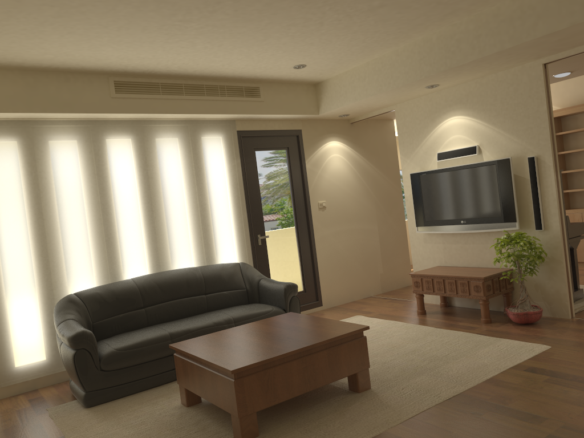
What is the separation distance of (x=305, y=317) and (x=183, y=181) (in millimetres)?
2353

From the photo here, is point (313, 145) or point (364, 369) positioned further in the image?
point (313, 145)

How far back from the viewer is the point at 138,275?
17.9ft

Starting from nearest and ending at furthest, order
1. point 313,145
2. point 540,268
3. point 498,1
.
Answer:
point 498,1
point 540,268
point 313,145

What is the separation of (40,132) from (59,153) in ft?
0.85

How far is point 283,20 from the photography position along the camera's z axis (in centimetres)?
421

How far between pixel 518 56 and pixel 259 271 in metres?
3.72

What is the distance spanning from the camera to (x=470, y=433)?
117 inches

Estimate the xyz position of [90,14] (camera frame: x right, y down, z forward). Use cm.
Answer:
(-145, -147, 365)

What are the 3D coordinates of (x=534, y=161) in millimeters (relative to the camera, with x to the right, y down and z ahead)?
(2459, -581, 5126)

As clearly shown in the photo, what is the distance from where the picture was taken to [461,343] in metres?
4.69

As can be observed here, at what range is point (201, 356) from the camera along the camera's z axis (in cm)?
355

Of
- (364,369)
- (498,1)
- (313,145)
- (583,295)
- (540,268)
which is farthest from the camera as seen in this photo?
(313,145)

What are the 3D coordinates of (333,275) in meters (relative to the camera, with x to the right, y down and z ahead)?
(0.58, 0.78, 7.04)

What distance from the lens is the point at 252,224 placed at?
20.9 ft

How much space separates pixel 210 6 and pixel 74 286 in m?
3.06

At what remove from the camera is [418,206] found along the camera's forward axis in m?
6.31

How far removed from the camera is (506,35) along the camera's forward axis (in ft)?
14.5

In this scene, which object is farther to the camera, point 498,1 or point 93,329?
point 93,329

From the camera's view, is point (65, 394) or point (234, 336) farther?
point (65, 394)

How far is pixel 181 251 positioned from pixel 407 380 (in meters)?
2.96

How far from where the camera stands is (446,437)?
9.71ft

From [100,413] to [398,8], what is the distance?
411 cm
